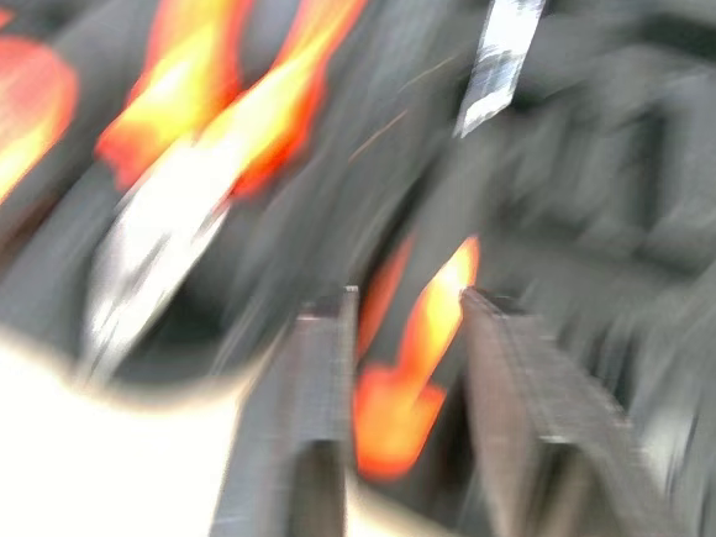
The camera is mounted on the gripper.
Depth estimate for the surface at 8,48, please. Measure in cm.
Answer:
12.6 centimeters
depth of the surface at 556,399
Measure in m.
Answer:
0.077 meters
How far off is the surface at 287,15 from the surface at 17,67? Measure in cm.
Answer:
6.9 centimeters
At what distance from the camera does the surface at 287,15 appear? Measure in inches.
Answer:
5.3 inches
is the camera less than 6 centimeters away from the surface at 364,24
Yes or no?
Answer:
No
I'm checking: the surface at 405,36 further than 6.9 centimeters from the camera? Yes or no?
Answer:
Yes
